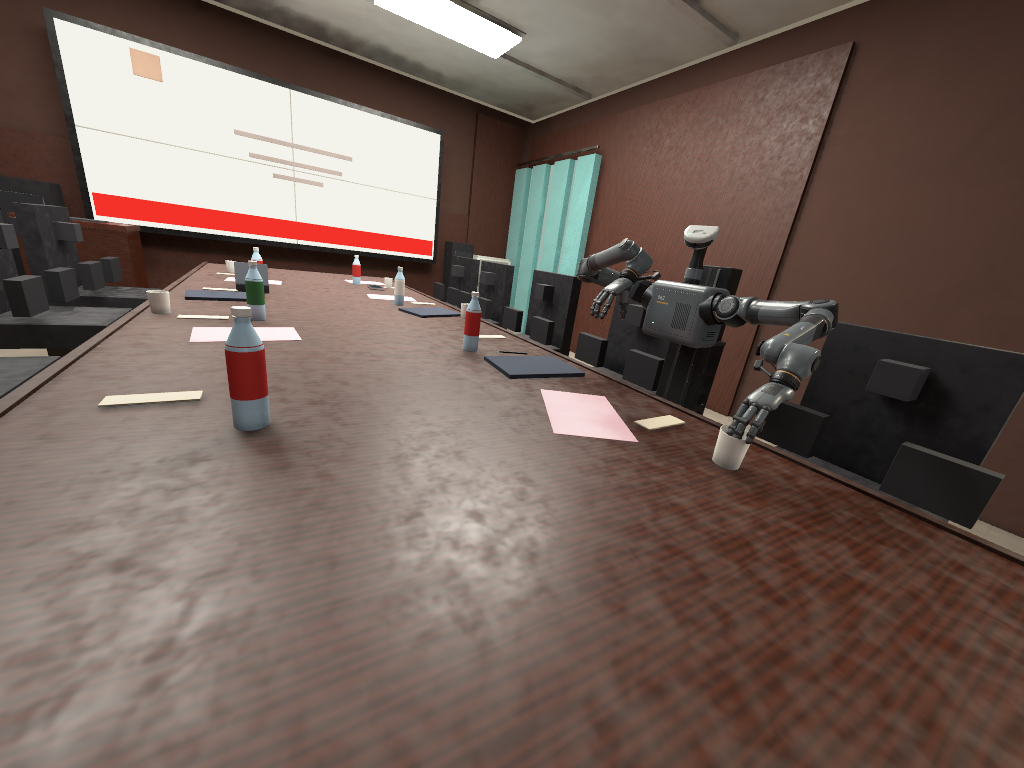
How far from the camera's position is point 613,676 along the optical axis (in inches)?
17.24

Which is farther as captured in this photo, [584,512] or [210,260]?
[210,260]

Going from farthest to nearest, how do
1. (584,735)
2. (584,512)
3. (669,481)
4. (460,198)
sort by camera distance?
(460,198), (669,481), (584,512), (584,735)

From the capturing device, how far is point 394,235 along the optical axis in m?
5.51

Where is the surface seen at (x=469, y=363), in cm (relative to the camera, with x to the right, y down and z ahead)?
(-17.7, -8.5, 157.9)

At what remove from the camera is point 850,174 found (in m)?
2.85

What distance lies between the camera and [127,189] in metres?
4.00

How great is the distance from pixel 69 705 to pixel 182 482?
37.0 centimetres

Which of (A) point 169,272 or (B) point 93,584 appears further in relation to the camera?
(A) point 169,272

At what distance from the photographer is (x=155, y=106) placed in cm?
391.1

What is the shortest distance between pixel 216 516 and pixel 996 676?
112.4 cm

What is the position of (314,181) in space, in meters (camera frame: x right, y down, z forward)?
(-2.506, -2.570, 4.805)

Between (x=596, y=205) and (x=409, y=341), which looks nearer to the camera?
(x=409, y=341)

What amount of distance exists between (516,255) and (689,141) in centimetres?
307.1

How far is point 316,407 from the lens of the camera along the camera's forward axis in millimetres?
1001

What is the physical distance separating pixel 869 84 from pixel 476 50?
3.74 metres

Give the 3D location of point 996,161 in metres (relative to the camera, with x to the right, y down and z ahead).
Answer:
(2.919, -1.340, 2.281)

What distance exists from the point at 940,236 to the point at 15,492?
421.4 centimetres

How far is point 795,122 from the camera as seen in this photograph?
3084 mm

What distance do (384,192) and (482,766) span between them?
6.02 m

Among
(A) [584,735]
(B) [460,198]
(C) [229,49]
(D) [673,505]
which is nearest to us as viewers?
(A) [584,735]

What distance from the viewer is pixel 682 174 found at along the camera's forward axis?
12.906ft

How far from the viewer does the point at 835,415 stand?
1585 millimetres
